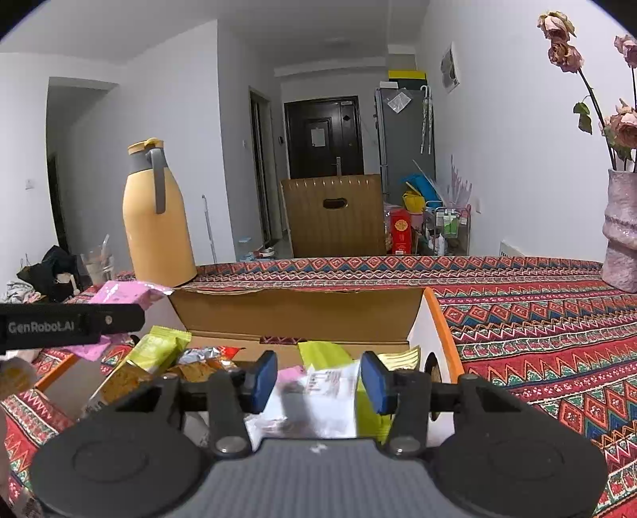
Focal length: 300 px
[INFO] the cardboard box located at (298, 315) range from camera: 0.33 m.
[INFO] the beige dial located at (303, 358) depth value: Not in frame.
